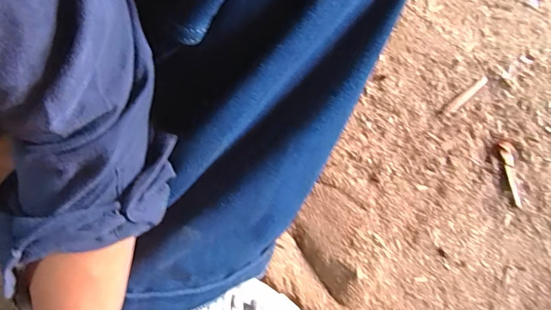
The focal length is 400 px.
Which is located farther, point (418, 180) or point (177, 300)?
point (418, 180)

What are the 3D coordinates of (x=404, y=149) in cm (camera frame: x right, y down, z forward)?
(18.2, -0.7, 57.0)

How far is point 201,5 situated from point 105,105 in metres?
0.071

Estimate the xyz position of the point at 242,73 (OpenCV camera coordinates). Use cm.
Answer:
(-1.9, -4.7, 23.2)

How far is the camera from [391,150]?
56.8 centimetres

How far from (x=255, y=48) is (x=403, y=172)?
39.2cm

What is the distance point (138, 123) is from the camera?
22.6 cm

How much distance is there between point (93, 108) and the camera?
191 mm

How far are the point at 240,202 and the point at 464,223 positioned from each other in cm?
37.9

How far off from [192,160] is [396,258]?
0.353 m

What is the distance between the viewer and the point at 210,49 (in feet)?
0.753

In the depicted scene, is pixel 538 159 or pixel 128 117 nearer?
pixel 128 117

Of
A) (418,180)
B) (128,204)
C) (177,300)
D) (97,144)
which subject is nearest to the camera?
(97,144)

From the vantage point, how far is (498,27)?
25.80 inches

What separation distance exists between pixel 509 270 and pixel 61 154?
1.793 ft

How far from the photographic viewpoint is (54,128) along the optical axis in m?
0.182

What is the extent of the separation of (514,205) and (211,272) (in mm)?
443

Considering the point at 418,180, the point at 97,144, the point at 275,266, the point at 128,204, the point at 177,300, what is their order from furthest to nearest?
the point at 418,180 > the point at 275,266 > the point at 177,300 > the point at 128,204 > the point at 97,144

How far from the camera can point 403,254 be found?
0.521m

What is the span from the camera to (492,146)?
58.1 centimetres

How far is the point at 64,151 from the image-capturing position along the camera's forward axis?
0.202 metres

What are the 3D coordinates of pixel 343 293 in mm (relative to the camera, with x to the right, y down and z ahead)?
(83, 170, 493)

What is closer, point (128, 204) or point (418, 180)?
point (128, 204)
